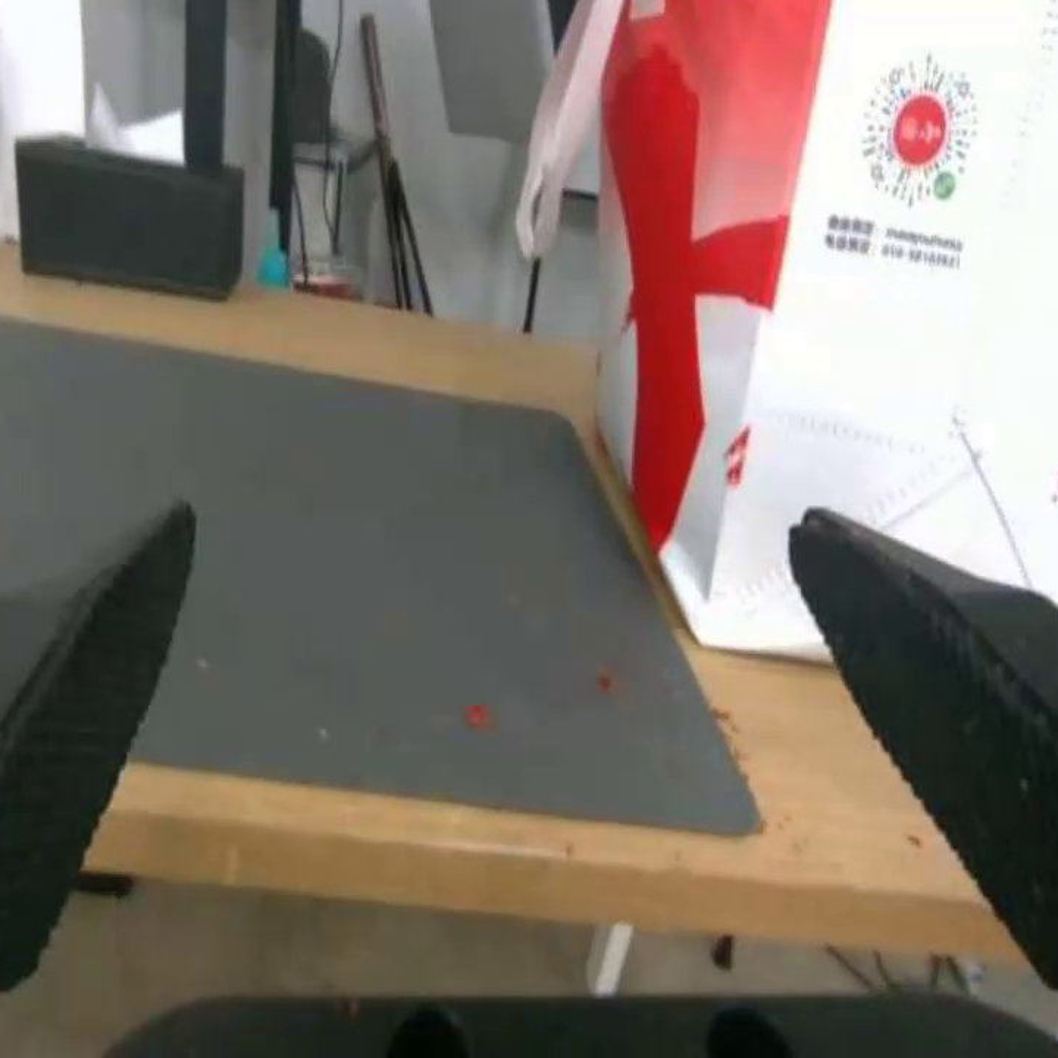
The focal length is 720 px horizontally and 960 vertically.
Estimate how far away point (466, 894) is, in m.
0.239
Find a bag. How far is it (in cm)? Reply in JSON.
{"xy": [869, 215], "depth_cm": 30.0}
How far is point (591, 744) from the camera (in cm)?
28.1
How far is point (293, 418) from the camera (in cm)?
51.0
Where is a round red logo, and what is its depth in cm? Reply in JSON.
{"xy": [923, 122], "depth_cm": 29.1}
